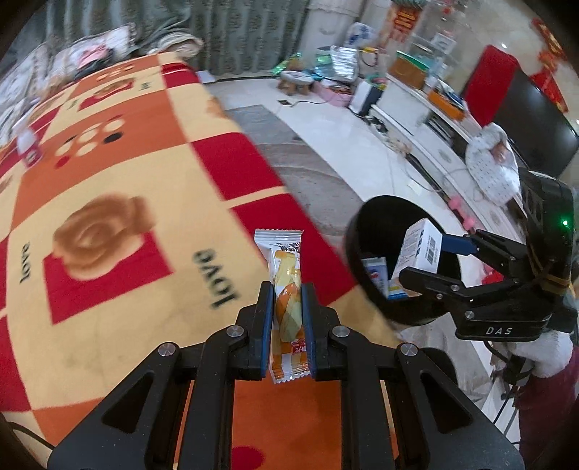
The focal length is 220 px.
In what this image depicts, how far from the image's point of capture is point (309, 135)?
1.226 meters

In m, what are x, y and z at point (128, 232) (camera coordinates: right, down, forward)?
(-0.162, -0.005, 0.188)

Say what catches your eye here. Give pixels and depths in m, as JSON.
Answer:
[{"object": "blanket", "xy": [109, 202], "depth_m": 0.198}, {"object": "black bin", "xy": [365, 225], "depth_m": 0.342}, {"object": "snack wrapper", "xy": [286, 286], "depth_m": 0.114}]

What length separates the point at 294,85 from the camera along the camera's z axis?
1.496m

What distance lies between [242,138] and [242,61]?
201.6cm

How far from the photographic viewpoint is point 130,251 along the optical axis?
179 millimetres

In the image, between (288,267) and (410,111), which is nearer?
(288,267)

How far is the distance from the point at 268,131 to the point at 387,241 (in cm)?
101.8

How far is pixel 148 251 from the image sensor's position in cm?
18.4

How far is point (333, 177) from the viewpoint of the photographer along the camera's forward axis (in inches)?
41.29

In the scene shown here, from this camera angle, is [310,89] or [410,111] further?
[310,89]

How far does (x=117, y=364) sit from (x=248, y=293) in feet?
0.454

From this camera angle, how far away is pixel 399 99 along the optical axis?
4.062 ft

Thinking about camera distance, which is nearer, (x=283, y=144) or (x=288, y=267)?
(x=288, y=267)

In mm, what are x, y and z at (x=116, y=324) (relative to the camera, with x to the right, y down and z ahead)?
(-148, 77, 141)

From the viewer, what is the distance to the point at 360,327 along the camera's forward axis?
189 mm

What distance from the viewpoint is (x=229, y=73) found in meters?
1.630
